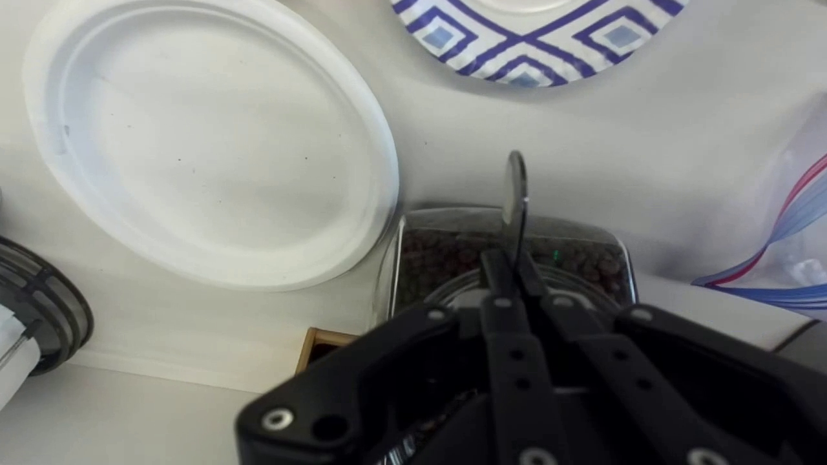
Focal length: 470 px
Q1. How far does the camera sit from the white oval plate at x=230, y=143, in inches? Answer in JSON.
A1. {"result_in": 12.1}

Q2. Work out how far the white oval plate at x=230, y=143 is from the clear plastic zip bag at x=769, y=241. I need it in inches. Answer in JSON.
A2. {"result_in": 13.1}

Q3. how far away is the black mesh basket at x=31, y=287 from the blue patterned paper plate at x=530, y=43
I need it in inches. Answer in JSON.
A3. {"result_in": 16.2}

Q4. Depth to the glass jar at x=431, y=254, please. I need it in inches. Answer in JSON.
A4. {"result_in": 9.9}

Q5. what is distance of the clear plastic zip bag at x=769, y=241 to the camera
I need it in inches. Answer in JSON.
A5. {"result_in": 10.8}

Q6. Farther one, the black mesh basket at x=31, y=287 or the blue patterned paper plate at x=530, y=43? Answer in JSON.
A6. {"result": "black mesh basket"}

